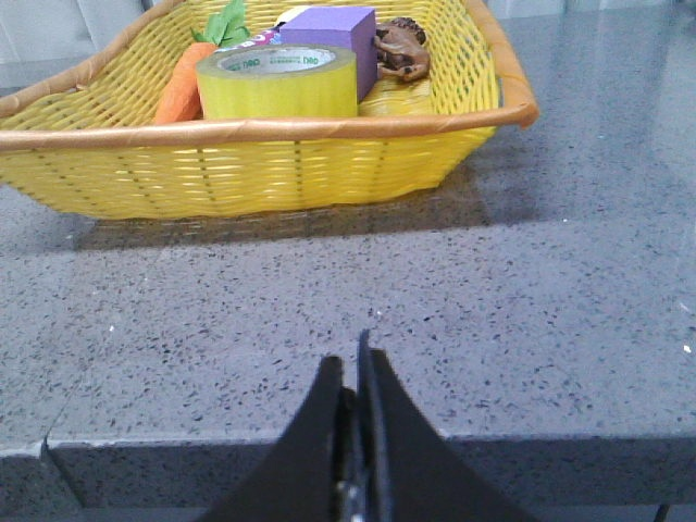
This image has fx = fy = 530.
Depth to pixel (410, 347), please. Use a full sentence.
Pixel (410, 347) lies at roughly 20.8 centimetres from the camera.
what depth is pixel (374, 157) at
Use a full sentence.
Looking through the camera, pixel (374, 157) is about 26.9 centimetres away.
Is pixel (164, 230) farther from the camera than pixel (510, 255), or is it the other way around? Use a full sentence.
Seen from the camera, of pixel (164, 230) and pixel (510, 255) the further one is pixel (164, 230).
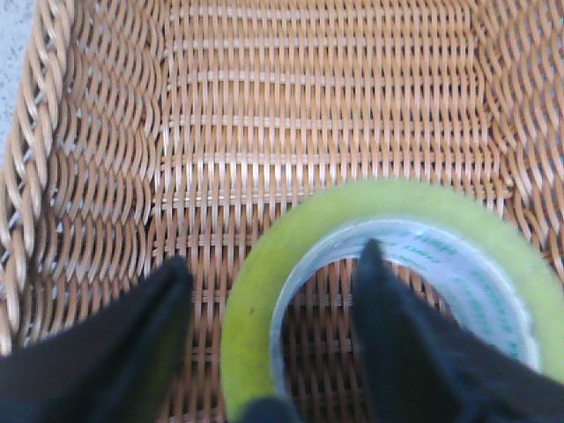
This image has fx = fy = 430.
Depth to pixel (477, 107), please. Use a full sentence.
Pixel (477, 107) lies at roughly 22.8 centimetres from the camera.
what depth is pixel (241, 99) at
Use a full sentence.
Looking through the camera, pixel (241, 99) is about 22.5 centimetres away.
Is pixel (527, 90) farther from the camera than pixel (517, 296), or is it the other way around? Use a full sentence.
Seen from the camera, of pixel (527, 90) and pixel (517, 296) the further one is pixel (527, 90).
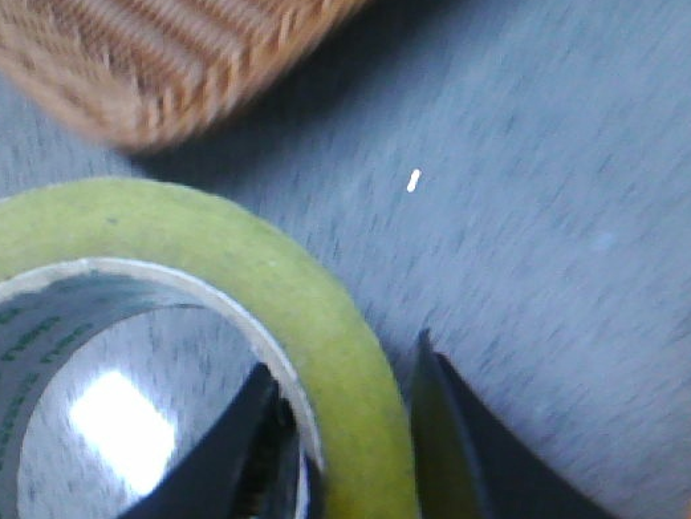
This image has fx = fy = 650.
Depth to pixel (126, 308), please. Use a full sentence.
Pixel (126, 308) lies at roughly 14.8 centimetres from the camera.
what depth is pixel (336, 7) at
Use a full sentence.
Looking through the camera, pixel (336, 7) is about 24.2 centimetres away.
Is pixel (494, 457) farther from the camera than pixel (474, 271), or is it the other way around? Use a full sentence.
Seen from the camera, of pixel (494, 457) and pixel (474, 271) the further one is pixel (474, 271).
